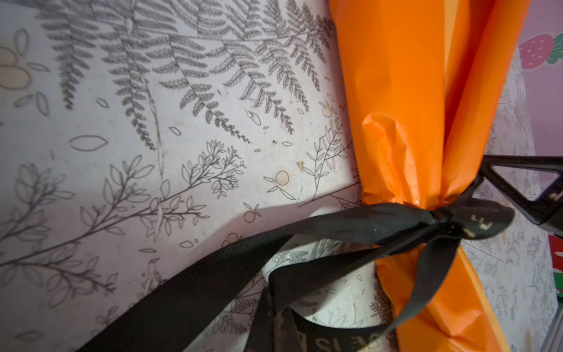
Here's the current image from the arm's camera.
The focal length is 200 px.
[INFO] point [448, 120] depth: 14.0 cm
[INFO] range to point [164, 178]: 8.3 cm
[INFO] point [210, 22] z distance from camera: 9.8 cm
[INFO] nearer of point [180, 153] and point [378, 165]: point [180, 153]
